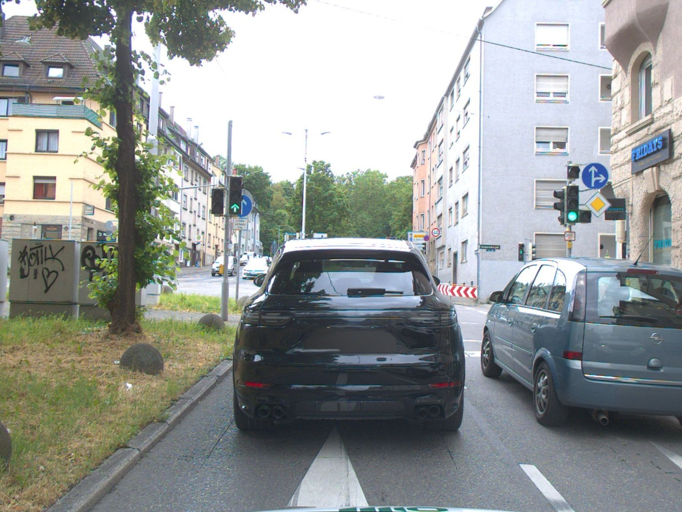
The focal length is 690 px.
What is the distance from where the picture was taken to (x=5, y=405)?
579cm

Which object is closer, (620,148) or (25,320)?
(25,320)

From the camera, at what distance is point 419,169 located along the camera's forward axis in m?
65.4

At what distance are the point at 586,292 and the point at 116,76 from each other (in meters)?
7.02

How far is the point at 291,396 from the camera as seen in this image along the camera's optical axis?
17.4 feet

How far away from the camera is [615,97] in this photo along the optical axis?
17.9 metres

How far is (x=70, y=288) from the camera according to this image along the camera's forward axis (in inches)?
490

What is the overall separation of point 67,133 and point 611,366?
4657 centimetres

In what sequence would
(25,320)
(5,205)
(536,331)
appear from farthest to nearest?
(5,205) > (25,320) > (536,331)

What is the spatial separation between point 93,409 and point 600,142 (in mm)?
36095

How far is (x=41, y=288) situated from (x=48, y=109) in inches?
1527

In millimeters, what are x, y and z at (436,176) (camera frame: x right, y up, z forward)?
(8045, 6401, 57585)

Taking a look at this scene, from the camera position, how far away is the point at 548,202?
3609 centimetres

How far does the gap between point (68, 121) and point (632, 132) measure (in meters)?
40.0

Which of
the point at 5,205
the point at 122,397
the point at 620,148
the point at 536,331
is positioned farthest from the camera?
the point at 5,205

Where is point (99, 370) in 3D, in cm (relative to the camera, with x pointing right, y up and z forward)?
(-264, -120, 761)

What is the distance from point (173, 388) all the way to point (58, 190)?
43.6 meters

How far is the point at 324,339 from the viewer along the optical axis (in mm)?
4851

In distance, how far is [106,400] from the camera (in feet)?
20.9

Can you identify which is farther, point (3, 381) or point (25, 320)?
point (25, 320)

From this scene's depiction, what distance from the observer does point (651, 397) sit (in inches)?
233

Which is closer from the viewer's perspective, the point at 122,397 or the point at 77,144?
the point at 122,397

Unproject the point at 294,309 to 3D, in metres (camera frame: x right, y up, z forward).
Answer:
(-0.35, -0.38, 5.18)
